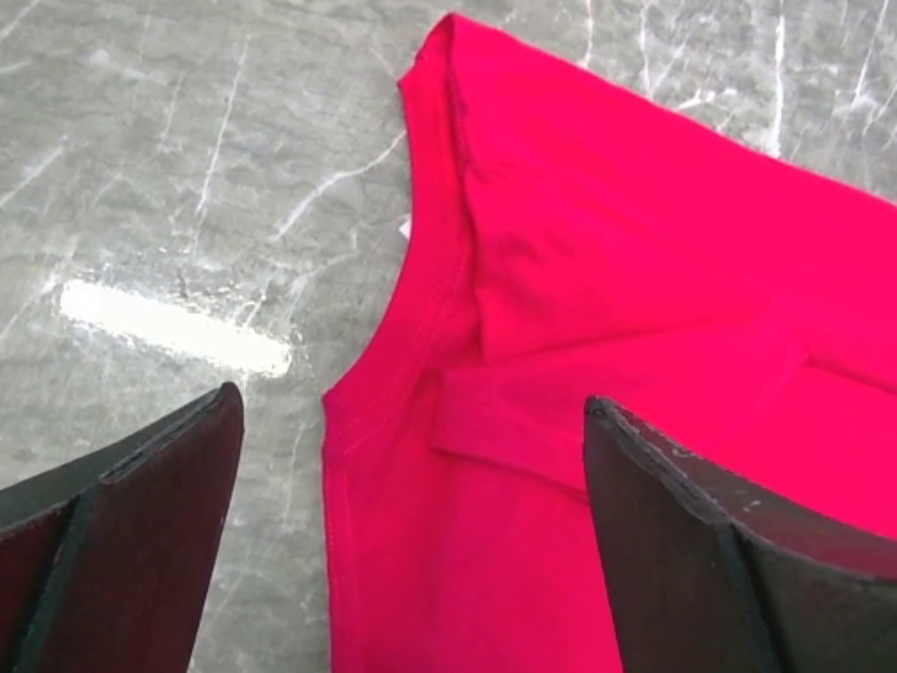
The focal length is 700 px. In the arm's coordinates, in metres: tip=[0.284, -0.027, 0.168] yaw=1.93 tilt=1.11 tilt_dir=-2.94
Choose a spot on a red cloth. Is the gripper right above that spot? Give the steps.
Red cloth: pixel (800, 326)
Spot straight below the gripper: (317, 440)
Gap right in the picture ≈ 0.249 m
Gap up in the picture ≈ 0.063 m
Picture right, in the arm's axes = (cos(yaw), sin(yaw)) = (cos(1.93), sin(1.93)) = (-0.352, 0.936)
Picture up, in the arm's axes = (-sin(yaw), cos(yaw)) = (-0.936, -0.352)
Move = gap right × picture right + gap up × picture up = 0.249 × (-0.352, 0.936) + 0.063 × (-0.936, -0.352) = (-0.147, 0.211) m
Target = tip + move = (0.284, -0.027) + (-0.147, 0.211) = (0.137, 0.184) m
Distance to move = √((-0.147)² + 0.211²) = 0.257 m
Lined up (within 0.02 m)? 0.257 ≥ 0.02, so no
